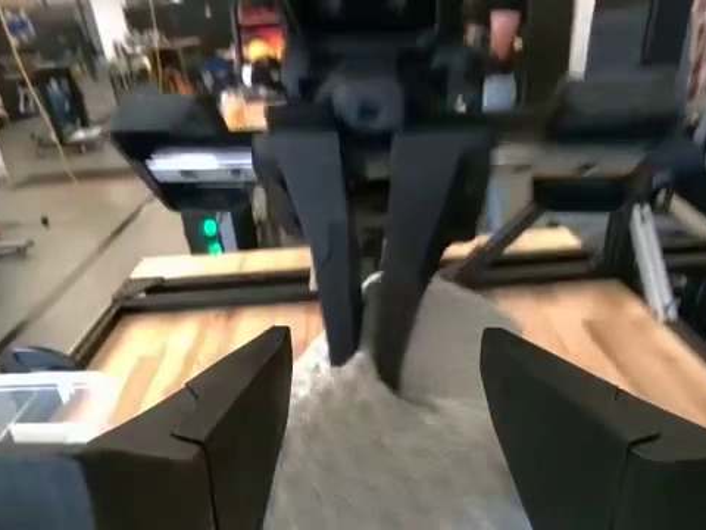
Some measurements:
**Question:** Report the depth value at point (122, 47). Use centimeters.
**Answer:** about 459.0 centimeters

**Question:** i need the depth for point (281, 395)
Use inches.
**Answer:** about 3.6 inches

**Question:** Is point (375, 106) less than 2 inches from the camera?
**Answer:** no

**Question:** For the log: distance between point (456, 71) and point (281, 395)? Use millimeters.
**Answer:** about 112 millimeters

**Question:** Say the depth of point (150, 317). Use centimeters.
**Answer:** about 68.4 centimeters

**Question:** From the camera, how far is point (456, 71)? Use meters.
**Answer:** about 0.149 meters

